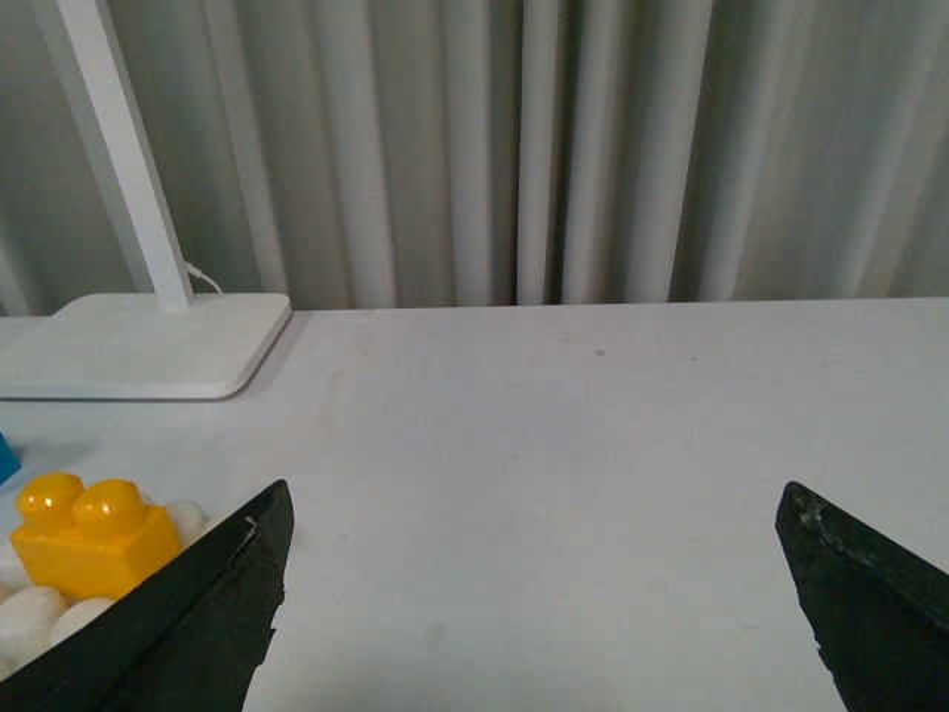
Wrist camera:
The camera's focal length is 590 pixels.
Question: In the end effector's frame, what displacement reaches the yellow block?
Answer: 16.9 cm to the left, then 11.8 cm down, then 9.8 cm forward

